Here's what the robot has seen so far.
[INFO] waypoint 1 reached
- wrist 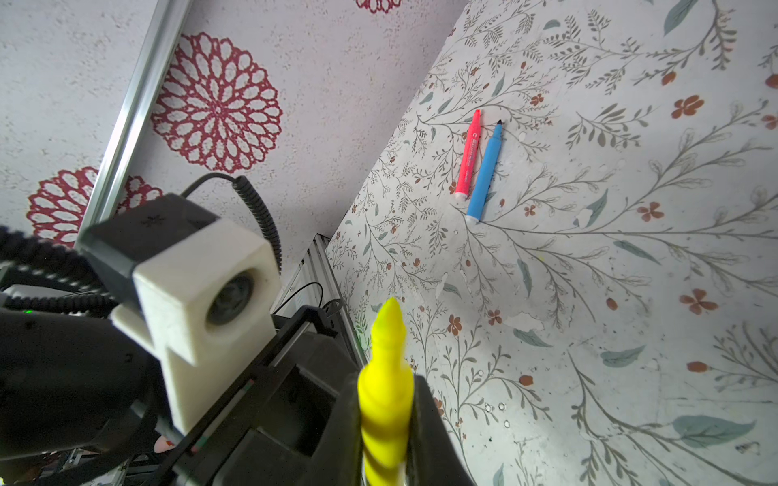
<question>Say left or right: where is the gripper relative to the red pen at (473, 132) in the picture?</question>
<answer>left</answer>
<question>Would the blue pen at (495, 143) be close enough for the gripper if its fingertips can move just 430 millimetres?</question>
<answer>yes</answer>
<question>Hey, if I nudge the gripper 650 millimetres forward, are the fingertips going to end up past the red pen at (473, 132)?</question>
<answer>yes</answer>
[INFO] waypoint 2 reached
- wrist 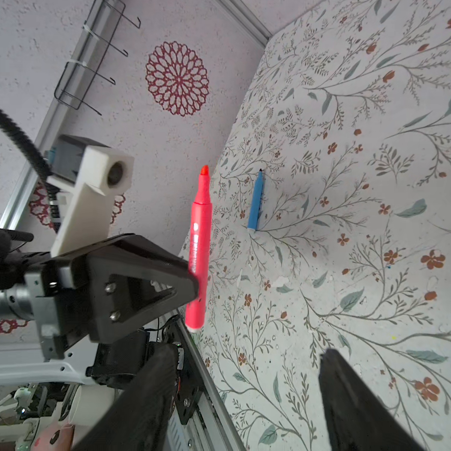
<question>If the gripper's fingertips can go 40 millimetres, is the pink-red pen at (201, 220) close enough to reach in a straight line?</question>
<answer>no</answer>
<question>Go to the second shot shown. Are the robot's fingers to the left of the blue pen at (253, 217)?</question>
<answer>yes</answer>
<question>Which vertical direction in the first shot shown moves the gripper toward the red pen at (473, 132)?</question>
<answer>up</answer>
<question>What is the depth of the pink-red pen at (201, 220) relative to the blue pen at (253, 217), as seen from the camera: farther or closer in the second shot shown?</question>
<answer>closer</answer>
